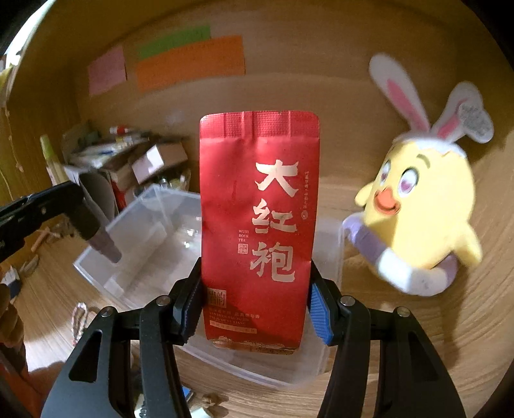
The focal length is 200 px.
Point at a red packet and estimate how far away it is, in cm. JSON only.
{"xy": [259, 160], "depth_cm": 7.9}
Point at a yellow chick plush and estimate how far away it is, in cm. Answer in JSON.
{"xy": [418, 204], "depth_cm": 13.5}
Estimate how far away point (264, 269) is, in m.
0.086
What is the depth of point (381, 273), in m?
0.152
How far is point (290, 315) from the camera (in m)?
0.087
